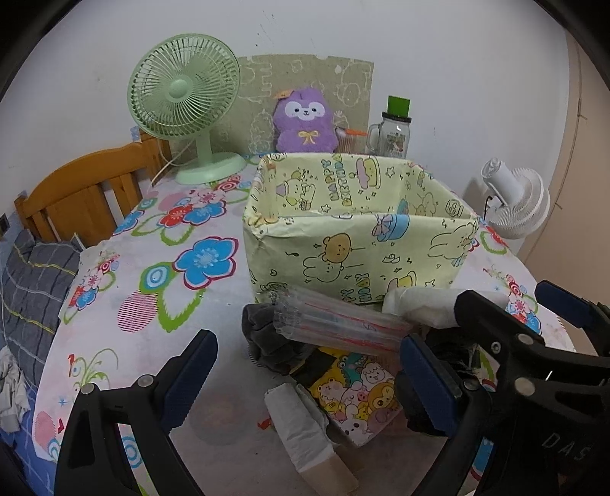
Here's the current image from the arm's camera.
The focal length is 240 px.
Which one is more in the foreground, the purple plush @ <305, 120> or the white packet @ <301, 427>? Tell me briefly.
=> That's the white packet.
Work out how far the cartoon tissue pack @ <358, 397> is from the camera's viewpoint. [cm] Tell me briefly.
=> It's roughly 13.0 centimeters from the lens.
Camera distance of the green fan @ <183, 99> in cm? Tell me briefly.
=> The depth is 28.3 centimeters.
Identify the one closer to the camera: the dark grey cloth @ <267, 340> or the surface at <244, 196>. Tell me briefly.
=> The dark grey cloth @ <267, 340>.
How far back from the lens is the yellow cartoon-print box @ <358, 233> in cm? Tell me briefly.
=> That's 15.2 centimeters.
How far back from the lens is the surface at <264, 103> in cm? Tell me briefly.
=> That's 49.4 centimeters.
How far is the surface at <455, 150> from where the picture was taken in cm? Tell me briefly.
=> About 61.0 centimeters from the camera.
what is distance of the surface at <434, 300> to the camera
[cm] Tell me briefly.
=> 13.4 centimeters or so.
